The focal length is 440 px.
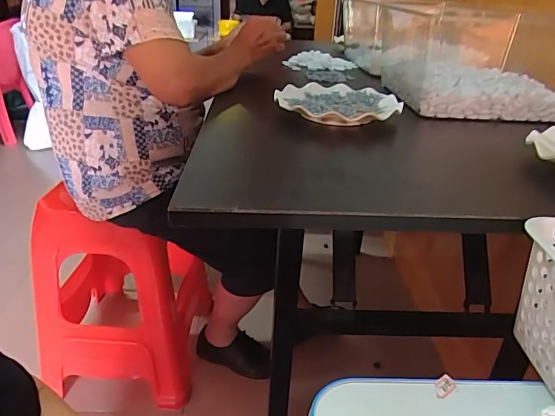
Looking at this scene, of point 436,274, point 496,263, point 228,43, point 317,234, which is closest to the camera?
point 496,263

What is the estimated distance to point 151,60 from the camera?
2.184 ft

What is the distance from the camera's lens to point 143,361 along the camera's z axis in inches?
39.53

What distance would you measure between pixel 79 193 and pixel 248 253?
33.6cm

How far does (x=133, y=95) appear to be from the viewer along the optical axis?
764 millimetres

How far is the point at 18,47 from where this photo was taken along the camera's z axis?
2.188 metres

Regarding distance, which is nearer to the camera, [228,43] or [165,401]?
[228,43]

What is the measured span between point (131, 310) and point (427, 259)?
1.058 meters

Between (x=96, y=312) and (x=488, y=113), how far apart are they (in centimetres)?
122.3

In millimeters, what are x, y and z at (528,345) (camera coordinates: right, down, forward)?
(213, 117, 373)

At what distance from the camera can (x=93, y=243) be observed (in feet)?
2.904

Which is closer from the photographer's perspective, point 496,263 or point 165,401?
point 496,263

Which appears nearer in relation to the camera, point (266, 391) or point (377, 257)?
point (266, 391)

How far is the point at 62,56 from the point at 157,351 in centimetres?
64.3

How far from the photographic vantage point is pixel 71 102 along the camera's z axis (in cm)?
74.1

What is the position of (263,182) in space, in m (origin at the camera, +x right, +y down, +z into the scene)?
(-0.021, -0.038, 0.663)

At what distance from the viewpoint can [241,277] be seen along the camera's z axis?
3.043 feet

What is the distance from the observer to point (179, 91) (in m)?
0.692

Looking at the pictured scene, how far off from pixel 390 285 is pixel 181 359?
0.931 m

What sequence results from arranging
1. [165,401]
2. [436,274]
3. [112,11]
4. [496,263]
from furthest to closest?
1. [436,274]
2. [165,401]
3. [112,11]
4. [496,263]

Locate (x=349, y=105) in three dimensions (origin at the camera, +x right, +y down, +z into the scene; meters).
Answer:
(0.112, -0.158, 0.677)

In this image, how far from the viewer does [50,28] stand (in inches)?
27.30

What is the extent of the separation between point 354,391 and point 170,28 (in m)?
0.570
